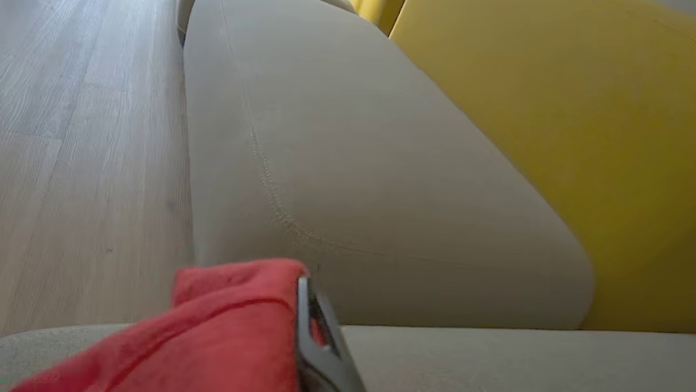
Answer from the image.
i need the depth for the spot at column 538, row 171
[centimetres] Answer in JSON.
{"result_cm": 93.7}
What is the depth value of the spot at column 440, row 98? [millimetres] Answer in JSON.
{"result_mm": 1045}
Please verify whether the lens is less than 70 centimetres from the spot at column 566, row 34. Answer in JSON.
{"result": false}
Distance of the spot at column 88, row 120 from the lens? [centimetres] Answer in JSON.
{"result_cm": 109.6}
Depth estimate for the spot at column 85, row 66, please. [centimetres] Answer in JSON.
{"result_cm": 131.9}
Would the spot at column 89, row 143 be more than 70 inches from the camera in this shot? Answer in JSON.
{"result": false}
